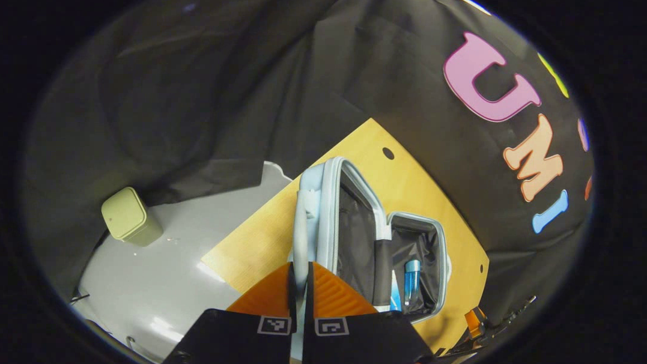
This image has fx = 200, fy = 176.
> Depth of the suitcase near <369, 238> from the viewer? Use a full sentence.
In this image, the depth of the suitcase near <369, 238> is roughly 33.9 centimetres.
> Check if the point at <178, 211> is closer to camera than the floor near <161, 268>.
no
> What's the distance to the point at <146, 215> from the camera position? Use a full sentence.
The point at <146, 215> lies at roughly 46.0 centimetres from the camera.
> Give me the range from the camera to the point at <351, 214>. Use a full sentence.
The range from the camera to the point at <351, 214> is 34.7 centimetres.
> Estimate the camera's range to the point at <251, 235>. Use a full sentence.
The depth of the point at <251, 235> is 28.7 centimetres.
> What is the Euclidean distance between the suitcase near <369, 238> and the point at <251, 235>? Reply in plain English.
Straight-line distance, the suitcase near <369, 238> to the point at <251, 235>: 21.2 centimetres.
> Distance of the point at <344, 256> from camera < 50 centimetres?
yes
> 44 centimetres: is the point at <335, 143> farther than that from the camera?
yes
